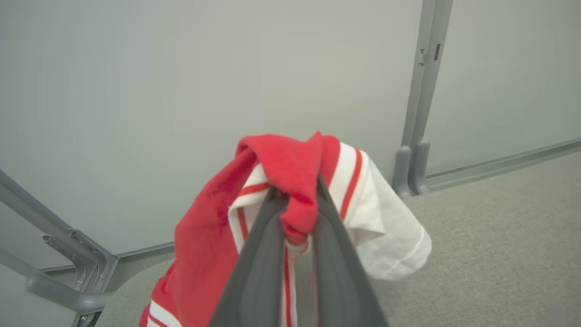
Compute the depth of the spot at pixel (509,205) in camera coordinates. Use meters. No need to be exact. Maybe 0.28 m.
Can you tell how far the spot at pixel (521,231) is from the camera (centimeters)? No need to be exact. The camera is 25 cm from the spot at pixel (521,231).
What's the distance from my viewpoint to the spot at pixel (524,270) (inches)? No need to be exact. 9 in, roughly.
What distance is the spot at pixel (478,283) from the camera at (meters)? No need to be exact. Roughly 0.23 m.
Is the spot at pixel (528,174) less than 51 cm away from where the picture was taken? yes
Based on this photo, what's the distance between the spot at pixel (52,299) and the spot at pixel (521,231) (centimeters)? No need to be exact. Somewhere around 88 cm.
